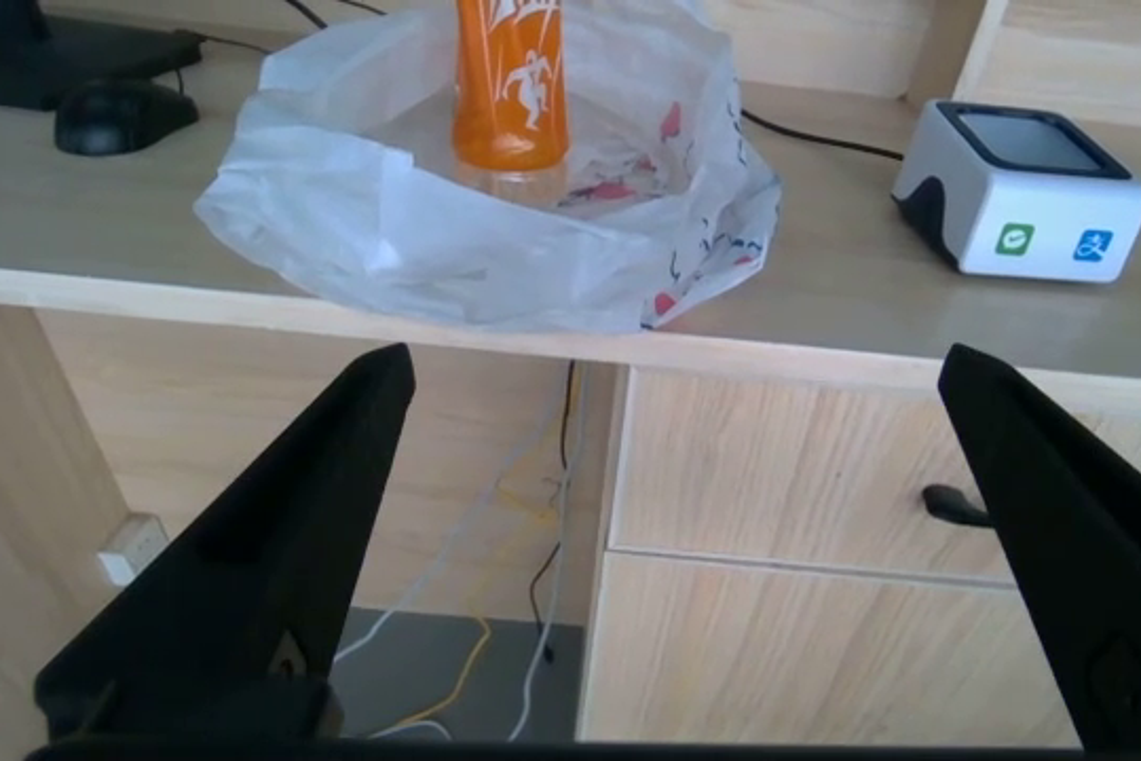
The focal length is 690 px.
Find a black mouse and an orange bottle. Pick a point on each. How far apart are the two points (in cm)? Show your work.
Black mouse: pixel (117, 115), depth: about 40.3 cm
Orange bottle: pixel (512, 138), depth: about 38.3 cm
Offset in the image plane: about 23.8 cm
Depth offset = 40.3 - 38.3 = 2.0 cm
Straight-line distance = sqrt(offset in the image plane^2 + depth offset^2) = sqrt(23.8^2 + 2.0^2) = 23.9 cm
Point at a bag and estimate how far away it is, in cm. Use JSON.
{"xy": [332, 201], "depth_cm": 19.9}
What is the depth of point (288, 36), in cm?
63.1
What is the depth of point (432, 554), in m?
1.08
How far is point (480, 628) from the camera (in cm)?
113.3
